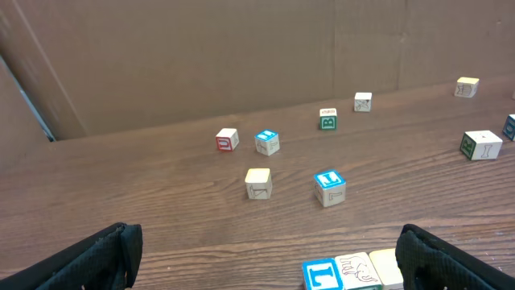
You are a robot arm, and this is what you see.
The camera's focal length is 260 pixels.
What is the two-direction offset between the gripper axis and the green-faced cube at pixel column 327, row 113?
12.5 cm to the right and 8.3 cm down.
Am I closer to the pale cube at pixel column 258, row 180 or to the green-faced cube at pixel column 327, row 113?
pale cube
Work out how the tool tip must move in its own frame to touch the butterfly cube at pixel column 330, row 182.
8.7 cm to the right, 10.6 cm down and 19.2 cm forward.
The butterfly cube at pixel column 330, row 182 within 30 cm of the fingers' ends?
Yes.
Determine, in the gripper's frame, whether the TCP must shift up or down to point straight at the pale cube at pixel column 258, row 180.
Down.
